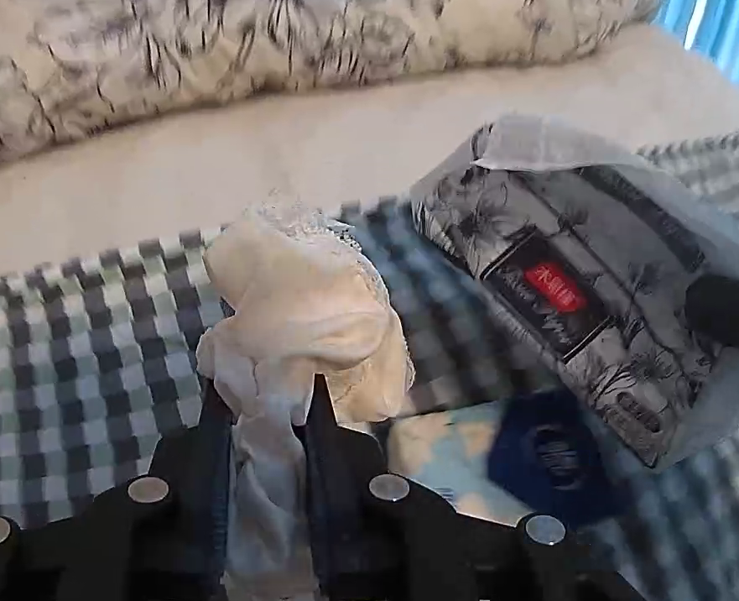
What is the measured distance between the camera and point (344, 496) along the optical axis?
82mm

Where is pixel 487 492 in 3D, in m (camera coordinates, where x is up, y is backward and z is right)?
(-0.060, -0.154, 0.040)

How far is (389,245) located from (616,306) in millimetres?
114

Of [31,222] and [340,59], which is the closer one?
[31,222]

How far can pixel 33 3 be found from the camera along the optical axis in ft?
0.77

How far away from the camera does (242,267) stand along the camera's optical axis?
105 mm

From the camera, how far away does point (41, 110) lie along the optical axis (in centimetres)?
23.6

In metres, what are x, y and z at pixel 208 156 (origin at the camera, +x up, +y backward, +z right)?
(0.081, -0.273, -0.089)

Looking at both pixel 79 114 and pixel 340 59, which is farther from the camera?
pixel 340 59

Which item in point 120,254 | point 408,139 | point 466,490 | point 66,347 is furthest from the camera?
point 408,139

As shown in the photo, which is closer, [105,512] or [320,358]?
[105,512]

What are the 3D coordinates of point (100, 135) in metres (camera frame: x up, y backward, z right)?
(0.102, -0.277, -0.164)

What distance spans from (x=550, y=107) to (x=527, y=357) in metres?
0.22

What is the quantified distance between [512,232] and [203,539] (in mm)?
123

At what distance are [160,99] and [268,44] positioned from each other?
0.239 ft

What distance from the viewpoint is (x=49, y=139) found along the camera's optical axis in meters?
0.26

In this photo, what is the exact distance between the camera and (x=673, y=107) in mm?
370

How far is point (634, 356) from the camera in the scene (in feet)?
0.48

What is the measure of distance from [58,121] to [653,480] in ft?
1.15

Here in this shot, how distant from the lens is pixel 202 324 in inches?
7.88

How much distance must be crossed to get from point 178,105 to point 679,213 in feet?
0.90

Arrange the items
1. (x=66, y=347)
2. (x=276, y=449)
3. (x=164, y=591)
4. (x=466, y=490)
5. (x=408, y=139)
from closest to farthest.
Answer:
(x=164, y=591) → (x=276, y=449) → (x=466, y=490) → (x=66, y=347) → (x=408, y=139)

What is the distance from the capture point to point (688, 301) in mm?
138
